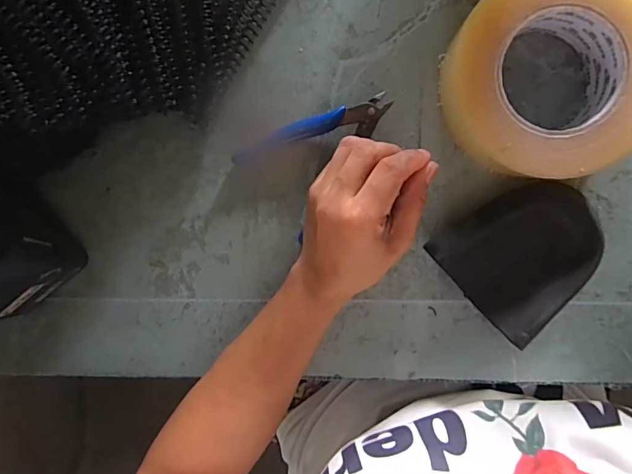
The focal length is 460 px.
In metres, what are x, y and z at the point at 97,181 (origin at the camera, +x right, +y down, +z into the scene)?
(-0.171, -0.044, 0.360)

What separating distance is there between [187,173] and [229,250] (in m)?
0.07

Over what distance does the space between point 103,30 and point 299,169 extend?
6.25 inches

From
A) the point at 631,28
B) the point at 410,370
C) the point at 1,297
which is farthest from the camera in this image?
the point at 410,370

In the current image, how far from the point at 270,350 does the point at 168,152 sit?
170 mm

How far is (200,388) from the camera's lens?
347 mm

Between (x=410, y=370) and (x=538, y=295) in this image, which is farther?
(x=410, y=370)

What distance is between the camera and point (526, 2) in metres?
0.27

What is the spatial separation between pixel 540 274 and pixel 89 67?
0.33 m

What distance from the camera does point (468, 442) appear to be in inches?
10.91

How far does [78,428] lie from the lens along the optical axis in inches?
57.47

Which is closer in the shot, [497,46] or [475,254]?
[497,46]

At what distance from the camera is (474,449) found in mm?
274

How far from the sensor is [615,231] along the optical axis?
33.5 cm

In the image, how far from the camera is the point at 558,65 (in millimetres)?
322

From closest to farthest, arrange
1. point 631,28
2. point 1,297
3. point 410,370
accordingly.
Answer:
point 631,28 < point 1,297 < point 410,370

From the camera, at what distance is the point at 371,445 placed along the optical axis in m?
0.28

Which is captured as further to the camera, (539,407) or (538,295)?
(538,295)

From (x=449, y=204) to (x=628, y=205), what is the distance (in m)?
0.13

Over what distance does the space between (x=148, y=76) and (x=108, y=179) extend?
9.6 centimetres

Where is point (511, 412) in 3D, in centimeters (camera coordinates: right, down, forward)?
(11.9, 10.7, 28.2)

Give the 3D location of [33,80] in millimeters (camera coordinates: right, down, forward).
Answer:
(-173, -96, 279)

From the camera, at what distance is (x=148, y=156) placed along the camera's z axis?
35.7cm
